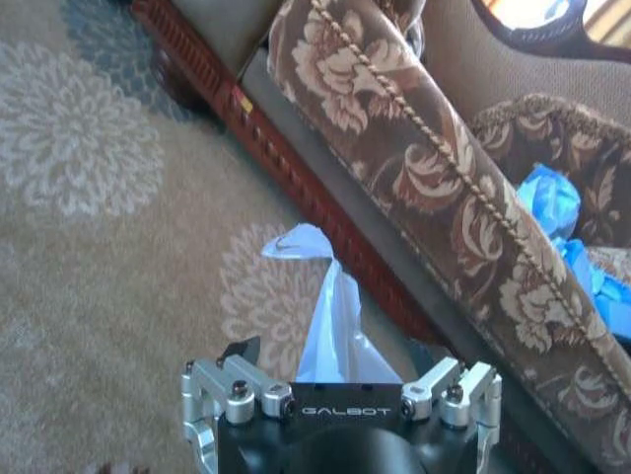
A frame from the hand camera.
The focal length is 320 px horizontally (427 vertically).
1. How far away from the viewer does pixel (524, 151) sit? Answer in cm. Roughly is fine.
118 cm or so.
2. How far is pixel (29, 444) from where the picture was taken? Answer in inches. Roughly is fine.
The depth is 15 in.
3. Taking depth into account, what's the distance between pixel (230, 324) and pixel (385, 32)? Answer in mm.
Approximately 546 mm.
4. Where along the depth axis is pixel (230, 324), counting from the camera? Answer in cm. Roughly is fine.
About 64 cm.
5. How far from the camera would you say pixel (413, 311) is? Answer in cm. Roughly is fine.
About 90 cm from the camera.
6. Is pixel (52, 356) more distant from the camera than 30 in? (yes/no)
No
